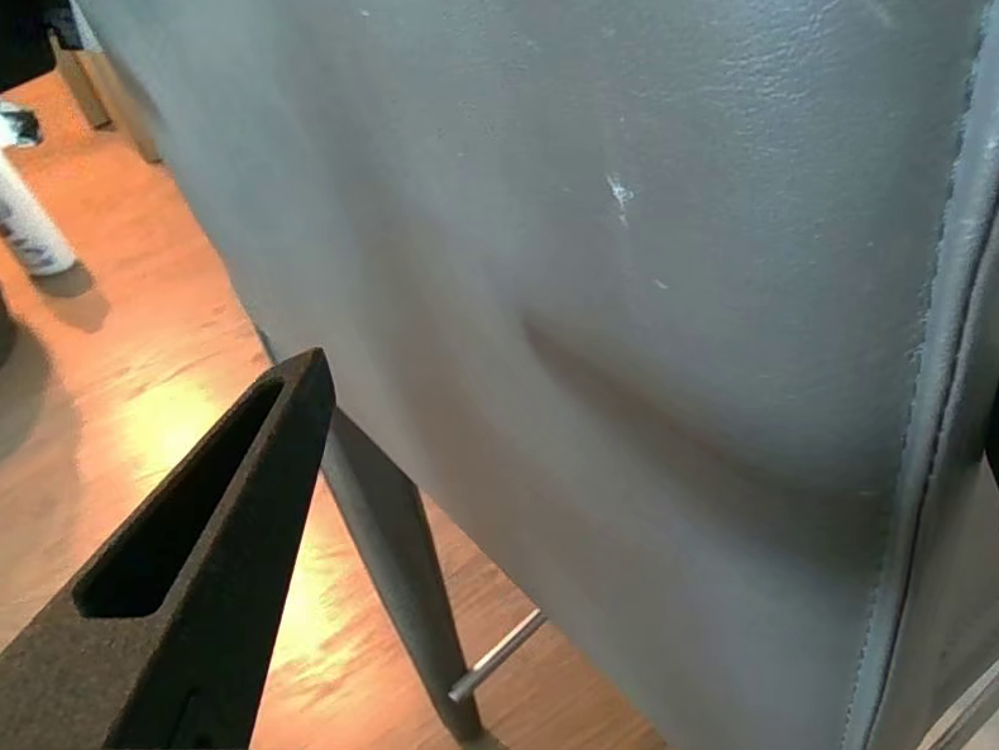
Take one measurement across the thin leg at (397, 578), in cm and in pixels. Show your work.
Physical size ≈ 4.7 cm
Edges: (376, 588), (437, 561)
Apparent size = √((437 - 376)² + (588 - 561)²) = 67 px
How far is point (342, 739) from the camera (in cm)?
78.3
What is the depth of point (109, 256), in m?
1.479
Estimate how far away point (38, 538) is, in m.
1.011
